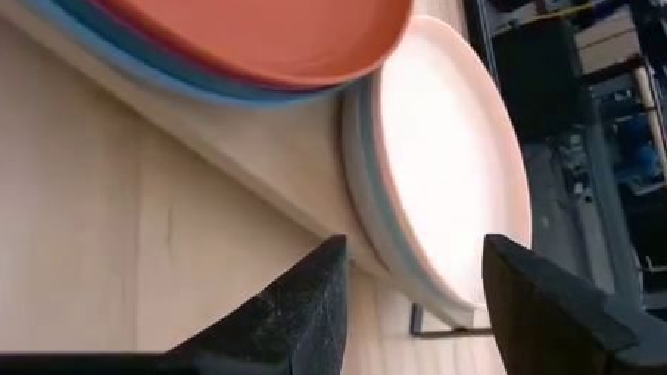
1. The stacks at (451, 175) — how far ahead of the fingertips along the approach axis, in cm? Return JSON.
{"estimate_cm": 20.0}
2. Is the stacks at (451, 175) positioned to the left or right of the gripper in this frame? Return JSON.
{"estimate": "right"}
